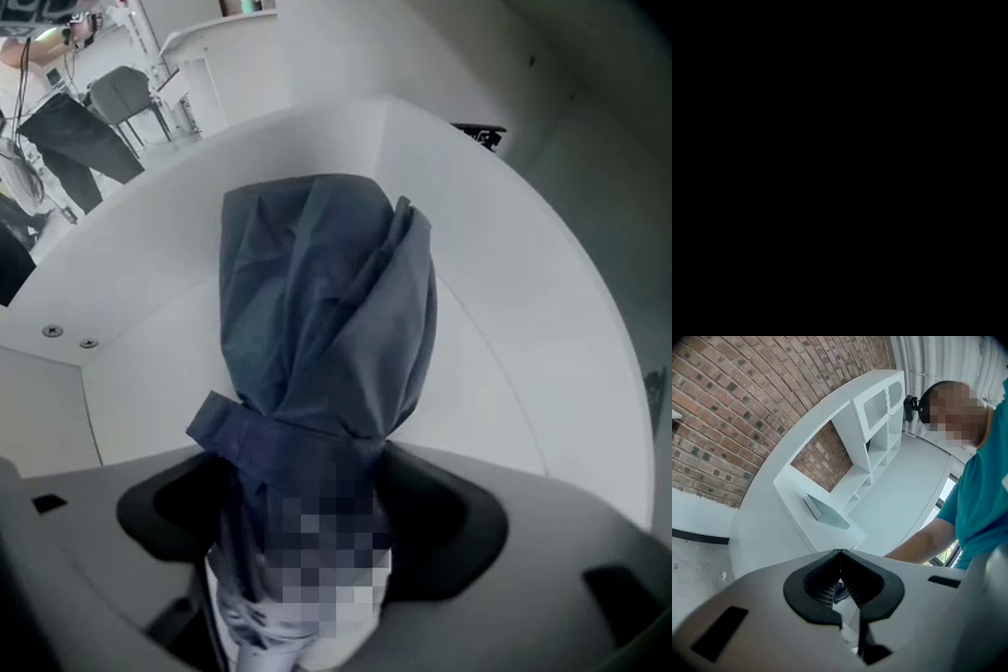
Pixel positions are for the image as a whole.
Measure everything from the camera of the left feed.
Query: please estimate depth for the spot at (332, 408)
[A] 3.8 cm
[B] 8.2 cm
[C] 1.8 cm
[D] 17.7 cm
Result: [B] 8.2 cm
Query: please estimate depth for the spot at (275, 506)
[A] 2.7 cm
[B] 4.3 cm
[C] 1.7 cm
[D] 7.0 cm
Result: [D] 7.0 cm
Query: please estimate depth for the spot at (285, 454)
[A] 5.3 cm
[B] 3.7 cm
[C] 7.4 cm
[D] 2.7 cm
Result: [C] 7.4 cm
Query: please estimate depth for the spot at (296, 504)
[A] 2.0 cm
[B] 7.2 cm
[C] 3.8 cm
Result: [B] 7.2 cm
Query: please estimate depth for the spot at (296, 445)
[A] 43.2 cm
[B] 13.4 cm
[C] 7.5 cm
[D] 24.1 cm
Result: [C] 7.5 cm
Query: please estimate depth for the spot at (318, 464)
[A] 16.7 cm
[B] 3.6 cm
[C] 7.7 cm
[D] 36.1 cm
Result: [C] 7.7 cm
